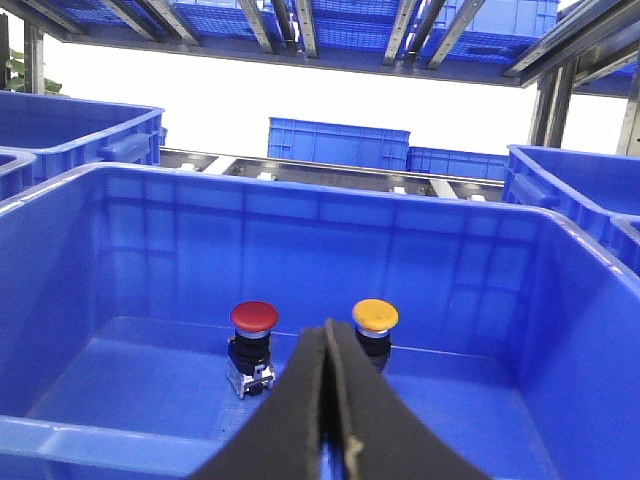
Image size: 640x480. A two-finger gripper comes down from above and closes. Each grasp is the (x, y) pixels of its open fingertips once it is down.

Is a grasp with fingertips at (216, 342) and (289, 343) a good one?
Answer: Yes

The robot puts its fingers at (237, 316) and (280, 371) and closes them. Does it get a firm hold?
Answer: Yes

